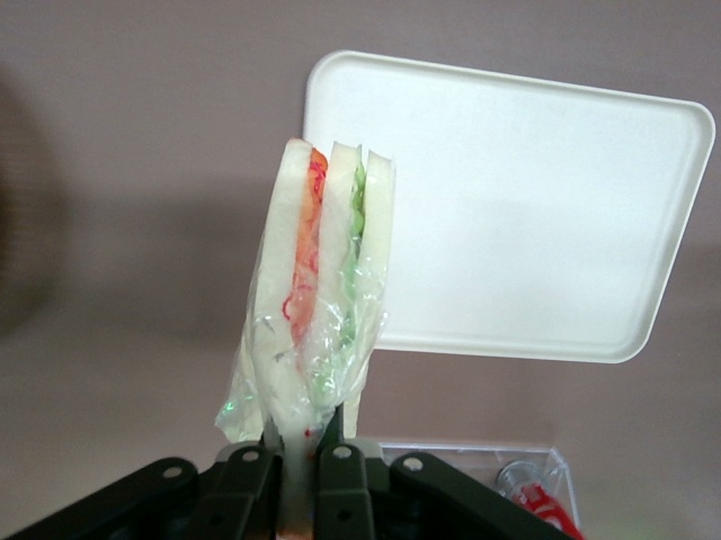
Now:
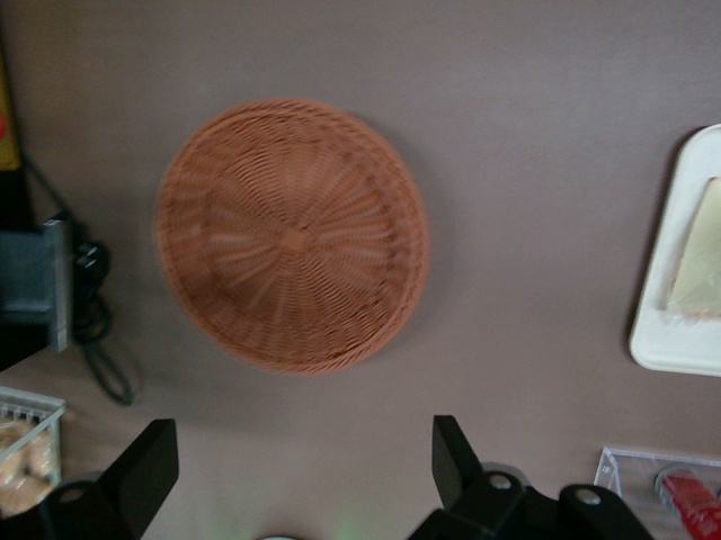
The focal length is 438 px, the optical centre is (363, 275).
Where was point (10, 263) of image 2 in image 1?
out of view
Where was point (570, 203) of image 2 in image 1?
[197, 148]
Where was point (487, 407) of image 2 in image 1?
[145, 403]
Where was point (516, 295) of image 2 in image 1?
[153, 264]
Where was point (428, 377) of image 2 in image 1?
[64, 370]
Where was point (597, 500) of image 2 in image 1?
on the gripper
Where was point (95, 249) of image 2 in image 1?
out of view
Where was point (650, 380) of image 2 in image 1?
hidden
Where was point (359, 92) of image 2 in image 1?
out of view
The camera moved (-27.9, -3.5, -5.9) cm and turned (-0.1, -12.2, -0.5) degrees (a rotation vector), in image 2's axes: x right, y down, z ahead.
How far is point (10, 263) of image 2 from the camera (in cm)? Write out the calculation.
Same point in image 1: out of view, so can't triangulate
Depth by eye ~ 48.7 cm
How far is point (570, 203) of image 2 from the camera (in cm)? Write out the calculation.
Same point in image 1: (197, 148)
Lens distortion: small
With the camera's turn undone = (197, 148) rotated by (0.1, 12.2, 0.5) degrees = (298, 153)
Shift in x = 298 - 570 = -272 px
Pixels from centre = 298 - 363 = -65 px
Depth = (focal length * move right - pixels from centre * move ahead) / shift = (438 * (-27.9) - (-65) * (-5.9)) / (-272) = (-12220.2 - 383.5) / (-272) = -12603.7 / (-272) = 46.3 cm
